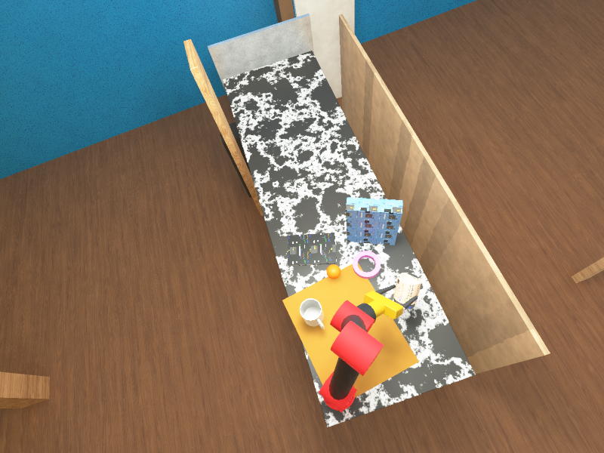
[request] The mug at (x=312, y=312) and the box at (x=373, y=220): distance?
[reply] 0.44 metres
[request] How much more depth does point (x=274, y=154) have than the jar at (x=407, y=288)?
[reply] 0.64 metres
[request] I'd like the distance from the camera to the box at (x=373, y=220).
[reply] 1.38 metres
[request] Can you estimate how far point (x=365, y=315) is from point (x=583, y=404)?
[reply] 1.78 metres
